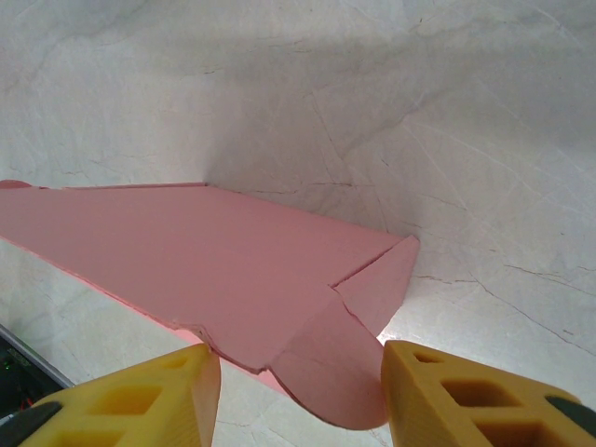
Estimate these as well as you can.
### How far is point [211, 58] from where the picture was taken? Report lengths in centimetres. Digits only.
24.5

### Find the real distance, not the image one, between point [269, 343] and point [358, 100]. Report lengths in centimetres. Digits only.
15.4

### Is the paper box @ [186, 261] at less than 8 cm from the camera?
nope

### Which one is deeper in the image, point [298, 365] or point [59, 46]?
point [59, 46]

